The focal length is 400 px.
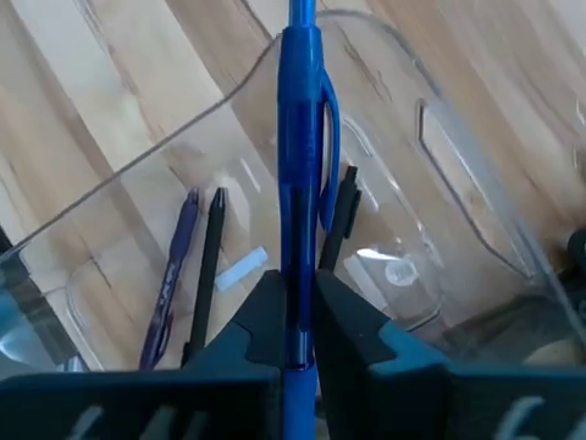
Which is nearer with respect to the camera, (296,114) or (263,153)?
(296,114)

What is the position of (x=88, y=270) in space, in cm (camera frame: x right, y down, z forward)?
(-14.1, 3.5, 26.2)

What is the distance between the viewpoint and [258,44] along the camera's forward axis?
242 millimetres

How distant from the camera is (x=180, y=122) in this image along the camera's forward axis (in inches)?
9.82

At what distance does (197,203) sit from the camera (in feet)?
0.81

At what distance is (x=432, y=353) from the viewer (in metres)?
0.07

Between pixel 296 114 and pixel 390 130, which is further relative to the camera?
pixel 390 130

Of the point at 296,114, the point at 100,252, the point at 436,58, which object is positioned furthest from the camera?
the point at 100,252

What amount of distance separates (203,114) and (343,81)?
0.09 m

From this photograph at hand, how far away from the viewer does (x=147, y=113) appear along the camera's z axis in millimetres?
250

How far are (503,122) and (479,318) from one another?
116mm

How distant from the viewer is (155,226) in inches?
10.10

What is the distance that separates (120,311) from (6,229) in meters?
0.10

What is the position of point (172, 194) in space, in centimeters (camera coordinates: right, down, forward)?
(-7.9, -1.6, 25.4)

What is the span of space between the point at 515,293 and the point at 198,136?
216 mm

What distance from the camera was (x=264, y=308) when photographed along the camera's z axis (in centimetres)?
8.0

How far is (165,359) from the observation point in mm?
262

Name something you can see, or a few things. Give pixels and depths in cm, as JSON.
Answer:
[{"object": "barrel", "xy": [300, 264], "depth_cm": 10.0}, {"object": "purple pen", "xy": [171, 291], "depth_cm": 25.2}, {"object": "bright blue pen", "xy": [302, 146], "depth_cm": 9.7}]
